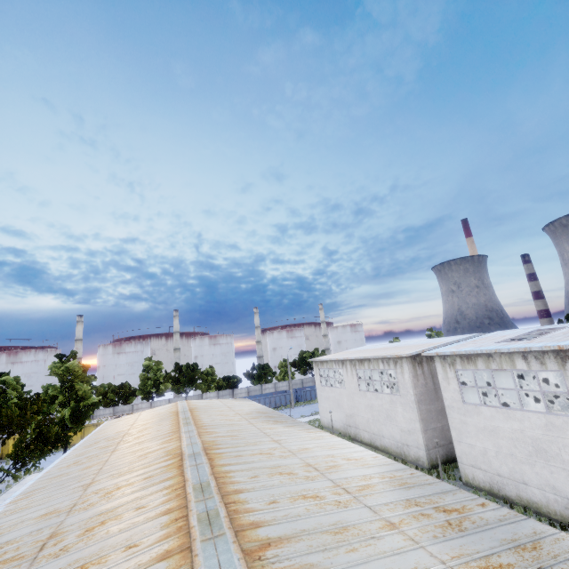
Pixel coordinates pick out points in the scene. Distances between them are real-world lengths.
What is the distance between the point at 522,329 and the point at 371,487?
20.4m

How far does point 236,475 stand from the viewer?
875 cm

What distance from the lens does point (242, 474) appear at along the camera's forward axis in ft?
29.0

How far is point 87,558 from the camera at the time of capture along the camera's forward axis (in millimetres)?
5797

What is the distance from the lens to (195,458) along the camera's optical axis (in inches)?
413

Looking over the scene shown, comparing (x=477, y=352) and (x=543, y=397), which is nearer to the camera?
(x=543, y=397)

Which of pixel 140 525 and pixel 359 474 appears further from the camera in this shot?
pixel 359 474

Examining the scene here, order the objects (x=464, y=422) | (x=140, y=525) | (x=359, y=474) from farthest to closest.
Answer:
(x=464, y=422) > (x=359, y=474) > (x=140, y=525)

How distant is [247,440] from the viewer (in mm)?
12914

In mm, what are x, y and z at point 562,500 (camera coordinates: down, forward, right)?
(10017, 13219, 12909)

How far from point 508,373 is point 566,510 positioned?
9940 mm

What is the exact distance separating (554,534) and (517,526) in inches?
22.5

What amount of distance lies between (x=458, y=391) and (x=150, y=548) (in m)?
18.4

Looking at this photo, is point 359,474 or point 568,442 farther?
point 568,442

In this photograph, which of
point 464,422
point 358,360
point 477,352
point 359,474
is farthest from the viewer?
point 358,360

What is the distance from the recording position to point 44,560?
6086mm

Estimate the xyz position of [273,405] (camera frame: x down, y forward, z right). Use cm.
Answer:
(2165, 5075, -198)

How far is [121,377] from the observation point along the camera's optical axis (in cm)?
7475

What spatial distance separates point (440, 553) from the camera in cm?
507

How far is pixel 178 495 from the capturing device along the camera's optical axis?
303 inches

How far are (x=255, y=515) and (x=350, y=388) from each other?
2430 centimetres

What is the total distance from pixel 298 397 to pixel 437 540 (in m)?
51.7

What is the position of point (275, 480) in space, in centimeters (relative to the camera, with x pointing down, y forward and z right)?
(574, 834, -27)
